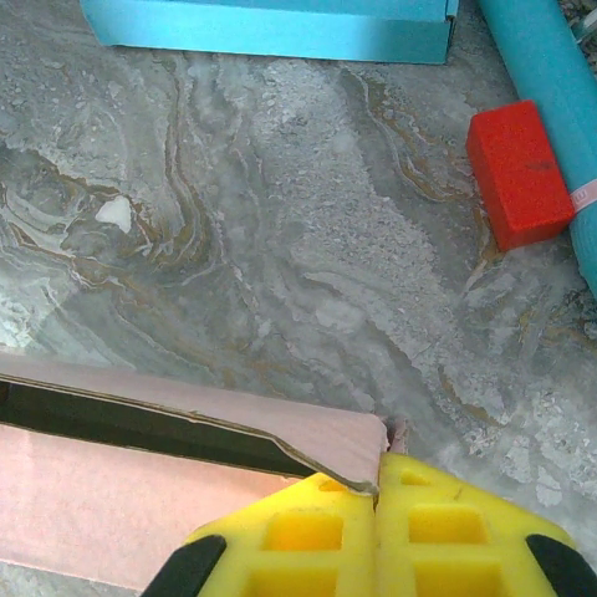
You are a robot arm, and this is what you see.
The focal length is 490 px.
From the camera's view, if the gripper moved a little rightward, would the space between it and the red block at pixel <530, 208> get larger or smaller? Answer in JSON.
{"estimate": "smaller"}
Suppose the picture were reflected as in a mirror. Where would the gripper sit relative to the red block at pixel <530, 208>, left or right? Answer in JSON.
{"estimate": "right"}
